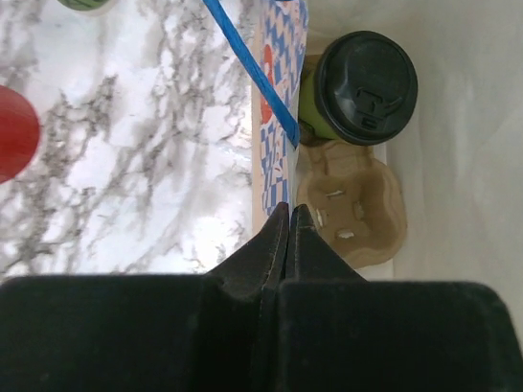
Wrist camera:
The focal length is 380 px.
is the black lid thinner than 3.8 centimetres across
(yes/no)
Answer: No.
